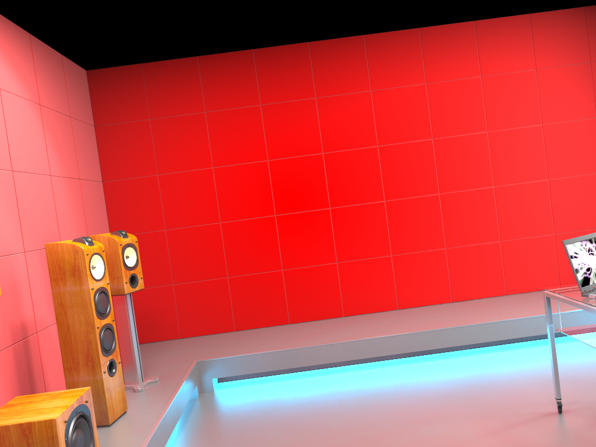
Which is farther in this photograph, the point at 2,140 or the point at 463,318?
the point at 463,318

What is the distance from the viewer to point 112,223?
183 inches

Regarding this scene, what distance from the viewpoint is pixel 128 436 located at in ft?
8.77

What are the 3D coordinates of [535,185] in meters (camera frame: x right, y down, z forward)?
(2.16, -0.34, 4.69)

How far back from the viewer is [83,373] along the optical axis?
284 cm

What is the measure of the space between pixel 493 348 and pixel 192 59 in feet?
11.6

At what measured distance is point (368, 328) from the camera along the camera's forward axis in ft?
13.8

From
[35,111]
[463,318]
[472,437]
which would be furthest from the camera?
[463,318]

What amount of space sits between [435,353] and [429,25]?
2.87 meters

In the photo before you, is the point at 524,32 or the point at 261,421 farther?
the point at 524,32

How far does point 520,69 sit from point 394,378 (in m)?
2.97

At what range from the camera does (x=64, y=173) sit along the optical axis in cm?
386

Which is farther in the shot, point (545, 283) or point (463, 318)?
point (545, 283)

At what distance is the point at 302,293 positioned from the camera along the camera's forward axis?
4695mm

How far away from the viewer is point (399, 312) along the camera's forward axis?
462 centimetres

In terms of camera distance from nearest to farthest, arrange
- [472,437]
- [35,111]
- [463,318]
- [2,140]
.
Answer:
1. [472,437]
2. [2,140]
3. [35,111]
4. [463,318]

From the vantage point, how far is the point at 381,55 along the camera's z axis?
462 centimetres

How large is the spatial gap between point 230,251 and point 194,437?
186 cm

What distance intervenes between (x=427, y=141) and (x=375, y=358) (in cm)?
198

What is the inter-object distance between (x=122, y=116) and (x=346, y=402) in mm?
3102

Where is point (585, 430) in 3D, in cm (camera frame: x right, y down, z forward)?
(146, 105, 262)

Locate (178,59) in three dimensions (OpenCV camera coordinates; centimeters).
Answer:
(-107, -146, 460)

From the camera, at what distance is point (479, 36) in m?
4.63
